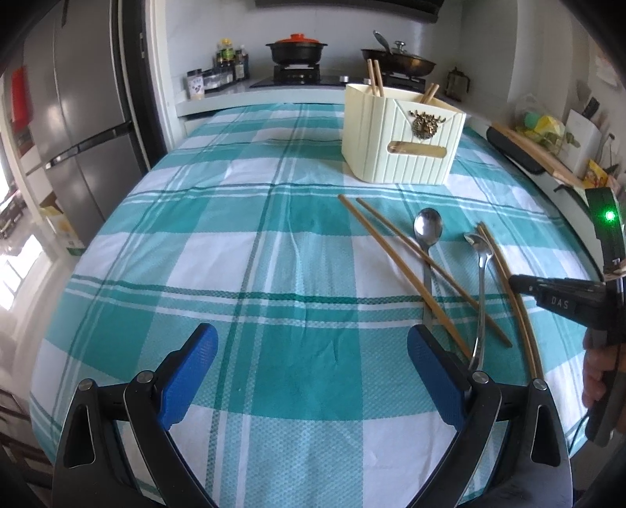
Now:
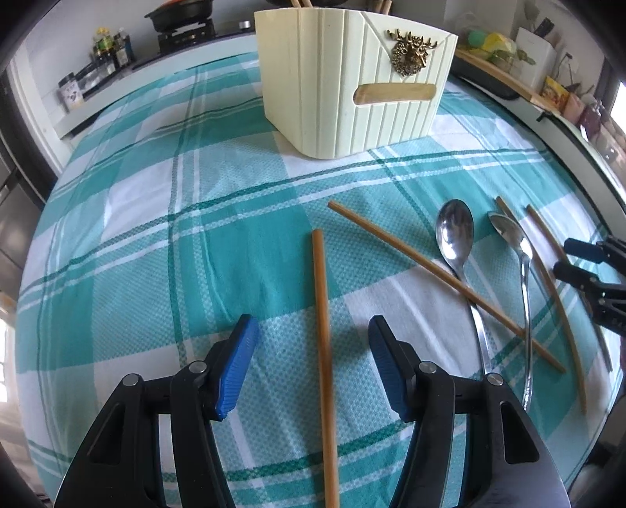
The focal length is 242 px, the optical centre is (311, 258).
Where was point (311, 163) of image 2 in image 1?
[359, 182]
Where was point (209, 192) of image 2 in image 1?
[298, 180]
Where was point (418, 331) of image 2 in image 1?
[386, 262]
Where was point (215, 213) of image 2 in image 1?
[298, 189]
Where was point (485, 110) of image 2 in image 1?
[510, 180]
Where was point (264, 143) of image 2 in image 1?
[336, 166]
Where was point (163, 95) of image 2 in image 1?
[273, 118]
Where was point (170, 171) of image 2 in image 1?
[276, 164]
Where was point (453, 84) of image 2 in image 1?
[493, 158]
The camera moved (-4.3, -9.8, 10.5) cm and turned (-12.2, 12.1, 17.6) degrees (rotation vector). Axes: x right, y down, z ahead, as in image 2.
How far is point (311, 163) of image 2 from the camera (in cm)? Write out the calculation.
In image 1: (359, 182)
Lens distortion: too large to triangulate
Depth ≈ 18.4 cm
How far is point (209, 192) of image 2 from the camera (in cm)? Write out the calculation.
In image 1: (298, 180)
Lens distortion: too large to triangulate
Depth ≈ 16.9 cm
